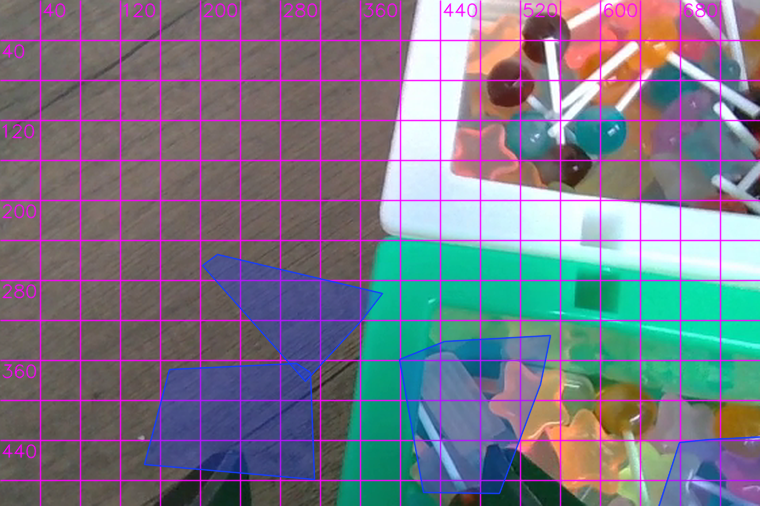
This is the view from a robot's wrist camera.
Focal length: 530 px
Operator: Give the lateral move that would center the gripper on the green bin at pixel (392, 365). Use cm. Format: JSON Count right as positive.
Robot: {"right_cm": 0.4}
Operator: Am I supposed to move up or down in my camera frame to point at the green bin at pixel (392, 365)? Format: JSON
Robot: {"estimate": "up"}
